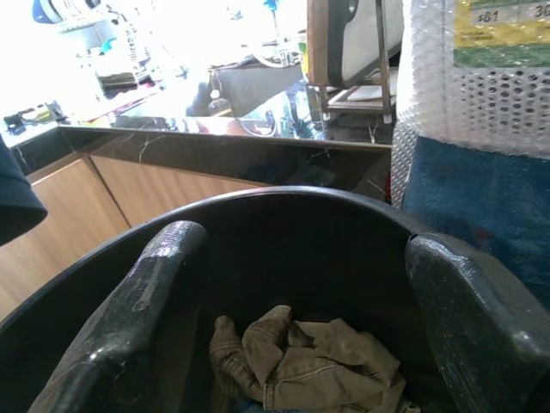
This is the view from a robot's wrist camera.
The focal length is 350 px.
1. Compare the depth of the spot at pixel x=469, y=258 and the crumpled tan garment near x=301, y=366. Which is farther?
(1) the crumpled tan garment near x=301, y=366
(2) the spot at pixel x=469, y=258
1
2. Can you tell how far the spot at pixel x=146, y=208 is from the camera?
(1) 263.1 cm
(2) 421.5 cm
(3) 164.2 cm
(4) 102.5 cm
4
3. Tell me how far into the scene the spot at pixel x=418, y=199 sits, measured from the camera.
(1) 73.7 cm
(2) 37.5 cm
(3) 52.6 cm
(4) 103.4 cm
2
